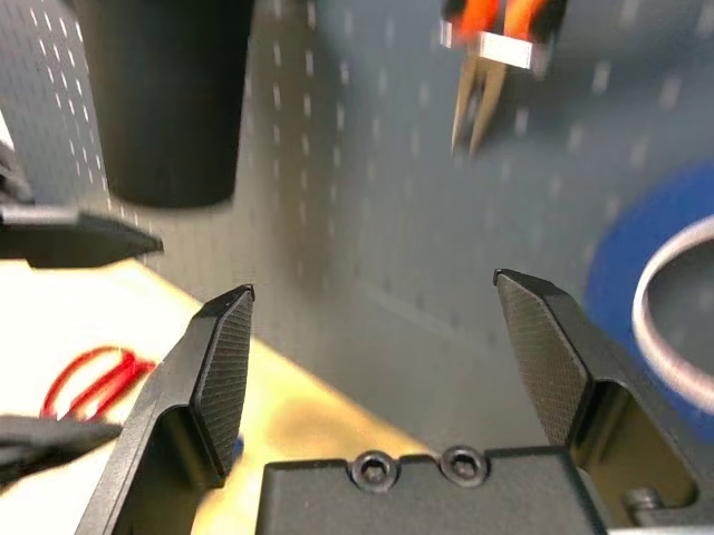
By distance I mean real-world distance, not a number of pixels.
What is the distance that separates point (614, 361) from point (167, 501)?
86 mm

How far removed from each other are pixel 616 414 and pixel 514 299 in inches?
1.64

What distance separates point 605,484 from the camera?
0.271 ft

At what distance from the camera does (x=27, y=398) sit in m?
0.359

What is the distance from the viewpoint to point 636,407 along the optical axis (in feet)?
0.245

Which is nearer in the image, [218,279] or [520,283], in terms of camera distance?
[520,283]

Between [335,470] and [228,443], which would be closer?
[335,470]

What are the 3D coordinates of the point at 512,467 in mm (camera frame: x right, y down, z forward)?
(23, 29, 62)

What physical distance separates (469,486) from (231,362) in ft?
0.208

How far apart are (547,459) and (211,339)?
0.069m

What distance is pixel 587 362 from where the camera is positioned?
83 mm

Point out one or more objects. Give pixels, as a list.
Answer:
- red-handled scissors (95,379)

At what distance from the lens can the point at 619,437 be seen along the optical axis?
79 millimetres

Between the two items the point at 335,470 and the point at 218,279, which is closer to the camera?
the point at 335,470

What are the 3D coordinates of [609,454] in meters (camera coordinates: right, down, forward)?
(0.049, 0.035, 0.082)

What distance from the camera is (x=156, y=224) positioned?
0.422 meters

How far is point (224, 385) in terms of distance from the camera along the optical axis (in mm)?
98

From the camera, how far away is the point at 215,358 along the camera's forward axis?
0.307ft
